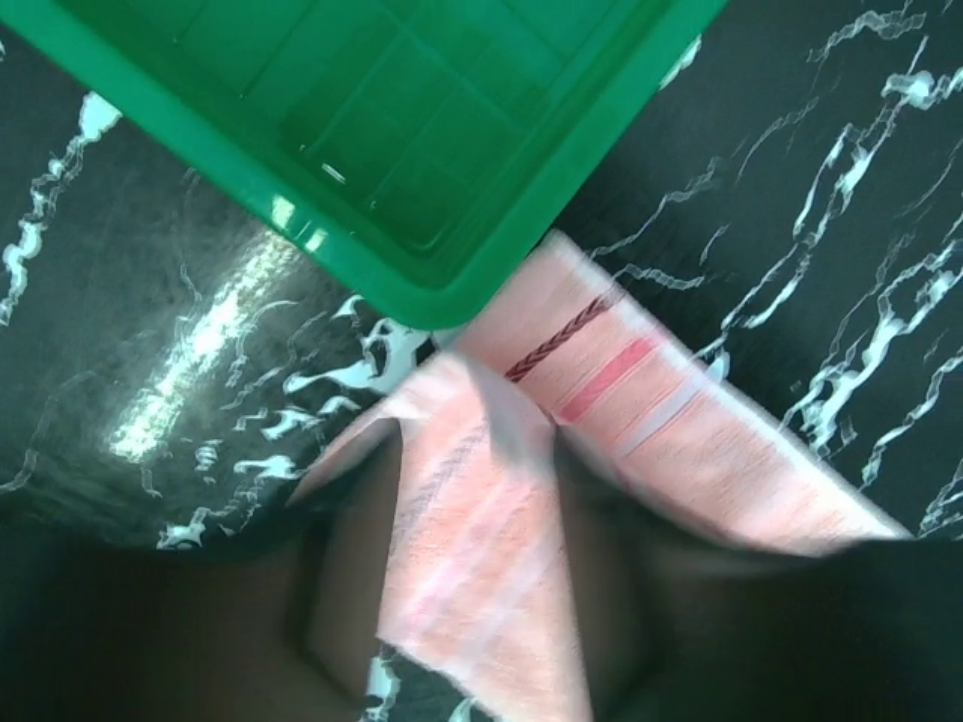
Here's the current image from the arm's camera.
Check the distance from my fingertips to the towel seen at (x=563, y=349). No need to be exact. Tell me briefly.
Answer:
85 millimetres.
